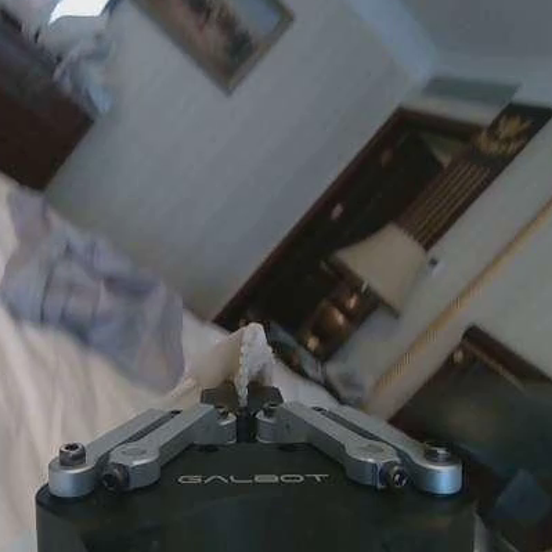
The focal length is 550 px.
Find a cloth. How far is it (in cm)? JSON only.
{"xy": [68, 281], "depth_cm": 98.2}
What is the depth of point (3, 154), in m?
2.761
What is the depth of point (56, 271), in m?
0.985
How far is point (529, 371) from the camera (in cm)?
201.1
